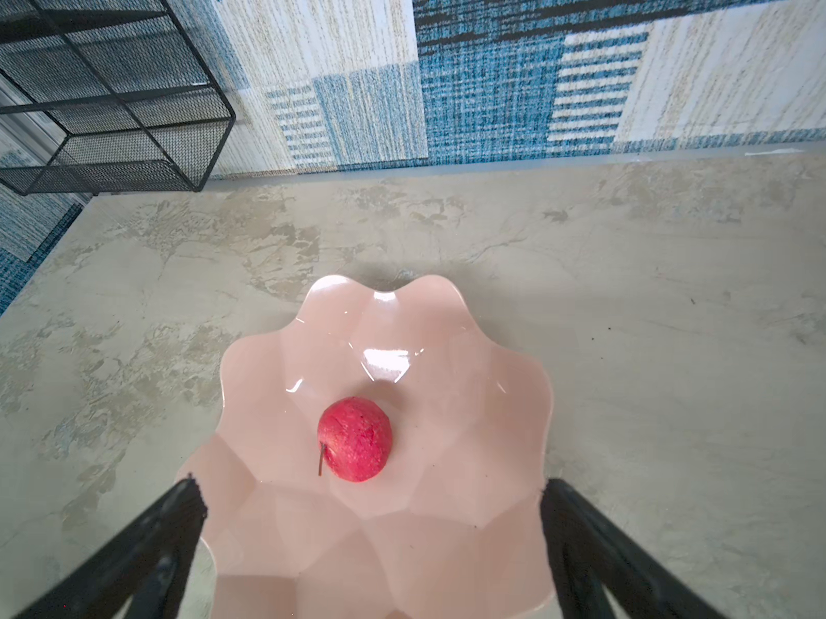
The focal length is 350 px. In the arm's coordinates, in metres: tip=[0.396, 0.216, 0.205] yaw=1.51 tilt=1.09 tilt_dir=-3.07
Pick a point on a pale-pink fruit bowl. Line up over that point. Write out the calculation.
Pale-pink fruit bowl: at (423, 542)
Where the gripper would land: (432, 539)
Error right in the image ≈ -0.006 m
Error up in the image ≈ -0.001 m
Image right, in the arm's axes = (cos(yaw), sin(yaw)) = (cos(1.51), sin(1.51)) = (0.061, 0.998)
Image up, in the arm's axes = (-sin(yaw), cos(yaw)) = (-0.998, 0.061)
Move = error right × image right + error up × image up = -0.006 × (0.061, 0.998) + (-0.001) × (-0.998, 0.061) = (0.001, -0.006) m
New position = tip + move = (0.396, 0.216) + (0.001, -0.006) = (0.397, 0.210) m
Distance to move = √(0.001² + (-0.006)²) = 0.006 m
Lined up already (within 0.02 m)? 0.006 < 0.02, so yes
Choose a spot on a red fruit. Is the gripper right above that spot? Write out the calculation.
Red fruit: at (354, 424)
Where the gripper would land: (432, 539)
Error right in the image ≈ -0.043 m
Error up in the image ≈ 0.063 m
Image right, in the arm's axes = (cos(yaw), sin(yaw)) = (cos(1.51), sin(1.51)) = (0.061, 0.998)
Image up, in the arm's axes = (-sin(yaw), cos(yaw)) = (-0.998, 0.061)
Move = error right × image right + error up × image up = -0.043 × (0.061, 0.998) + 0.063 × (-0.998, 0.061) = (-0.065, -0.039) m
New position = tip + move = (0.396, 0.216) + (-0.065, -0.039) = (0.331, 0.177) m
Distance to move = √((-0.065)² + (-0.039)²) = 0.076 m
Lined up (within 0.02 m)? 0.076 ≥ 0.02, so no
